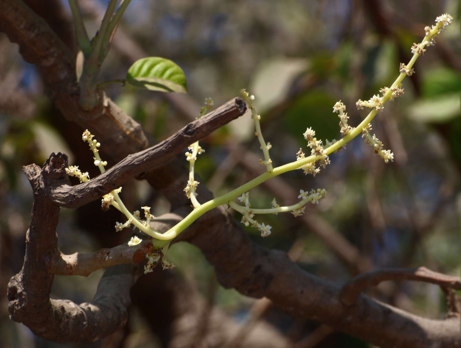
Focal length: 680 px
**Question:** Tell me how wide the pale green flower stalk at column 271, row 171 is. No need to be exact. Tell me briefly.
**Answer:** Around 6 centimetres, I'd say.

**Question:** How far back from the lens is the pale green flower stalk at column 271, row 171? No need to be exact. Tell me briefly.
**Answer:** Estimated at 28 centimetres.

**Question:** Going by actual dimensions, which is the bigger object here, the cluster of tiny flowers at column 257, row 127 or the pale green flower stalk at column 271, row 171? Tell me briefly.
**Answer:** Larger one: the pale green flower stalk.

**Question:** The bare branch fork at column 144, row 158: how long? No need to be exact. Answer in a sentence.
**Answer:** It comes to about 8 centimetres.

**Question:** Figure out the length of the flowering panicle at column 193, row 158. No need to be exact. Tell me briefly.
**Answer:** Maybe 5 centimetres.

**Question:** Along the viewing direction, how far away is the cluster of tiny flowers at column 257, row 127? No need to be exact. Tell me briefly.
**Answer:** Estimated at 29 centimetres.

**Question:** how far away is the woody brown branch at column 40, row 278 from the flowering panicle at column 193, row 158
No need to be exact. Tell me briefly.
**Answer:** Somewhere around 8 centimetres.

